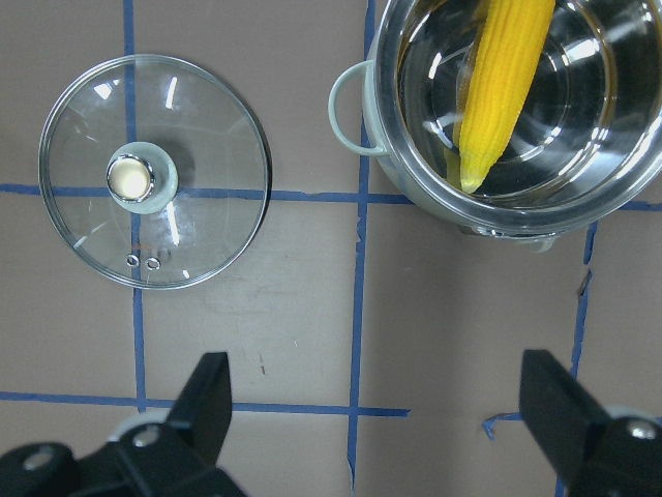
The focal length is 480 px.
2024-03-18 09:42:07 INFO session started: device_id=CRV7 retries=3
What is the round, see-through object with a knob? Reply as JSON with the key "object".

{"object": "glass lid"}

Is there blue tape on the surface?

Yes, blue tape lines run across the surface.

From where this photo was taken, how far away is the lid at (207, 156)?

49.6 cm.

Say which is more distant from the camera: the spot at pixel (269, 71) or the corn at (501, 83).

The spot at pixel (269, 71).

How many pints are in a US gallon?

There are 8 US pints in a US gallon.

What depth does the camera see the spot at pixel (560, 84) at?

44.2 cm.

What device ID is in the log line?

The device ID in the log line is CRV7.

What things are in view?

In view are a pot with a yellow toy corn in it, a clear glass lid, blue tape lines and the dark gripper fingers.

